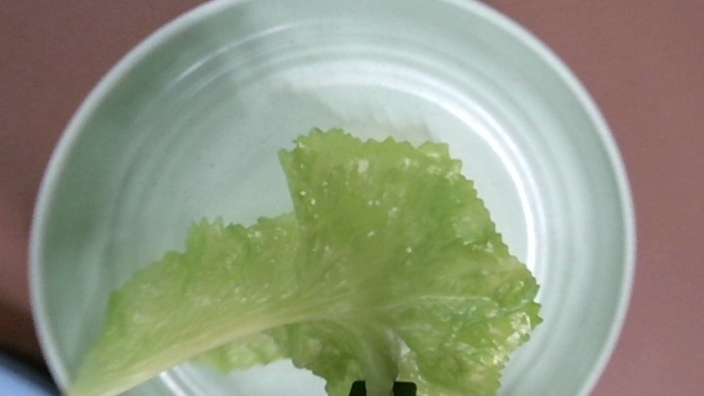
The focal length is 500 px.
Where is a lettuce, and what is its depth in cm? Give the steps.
Location: (388, 280)
Endpoints: (157, 261), (538, 306)
Apparent span = sqrt((538 - 157)^2 + (306 - 261)^2) = 384 px
True span: about 12.9 cm
Depth = focal length * true span / apparent span = 500 * 12.9 / 384 = 16.8 cm
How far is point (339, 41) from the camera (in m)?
0.156
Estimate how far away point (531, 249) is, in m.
0.195
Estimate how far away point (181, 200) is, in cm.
16.1
